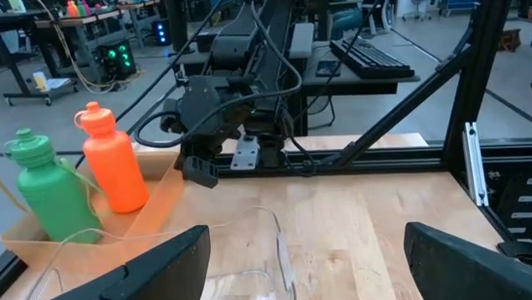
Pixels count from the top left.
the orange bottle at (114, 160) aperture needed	0.072 m
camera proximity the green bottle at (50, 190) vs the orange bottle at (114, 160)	The green bottle
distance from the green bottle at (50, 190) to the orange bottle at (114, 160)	0.108 m
